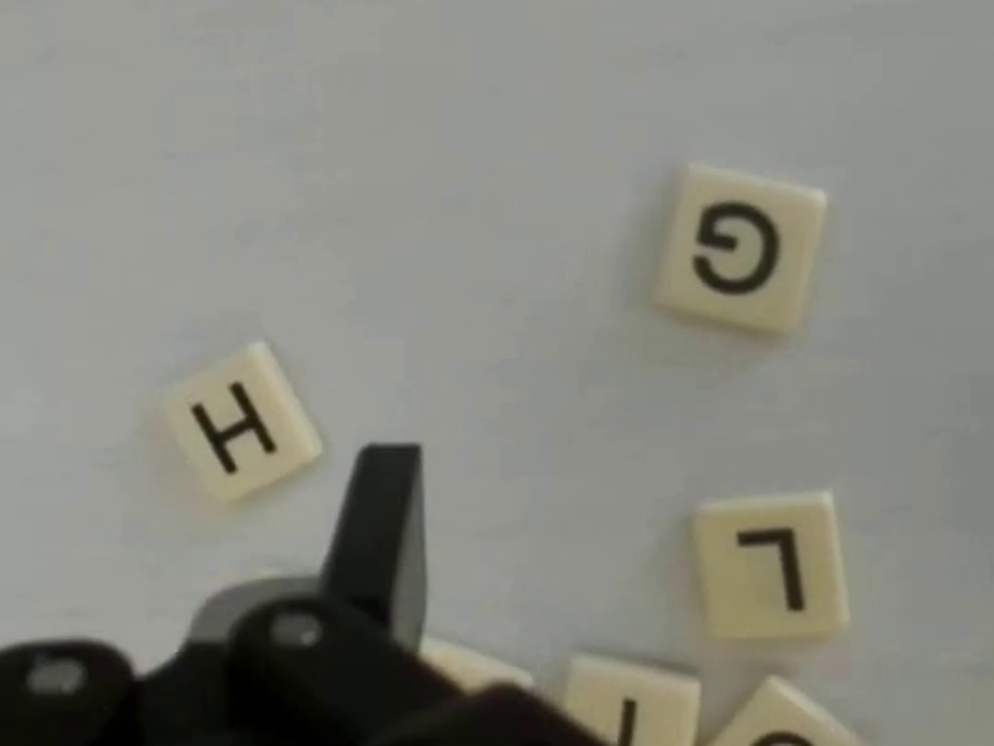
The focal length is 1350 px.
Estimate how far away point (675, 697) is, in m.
0.185
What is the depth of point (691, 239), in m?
0.175
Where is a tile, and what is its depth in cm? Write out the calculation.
Pixel: (745, 228)
Opposite edges: (724, 322), (756, 176)
Apparent span = √((756 - 724)² + (322 - 176)²) = 149 px
True span ≈ 1.9 cm
Distance from the camera = focal length × true span / apparent span = 1350 × 1.9 / 149 = 17.2 cm
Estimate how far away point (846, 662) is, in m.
0.182
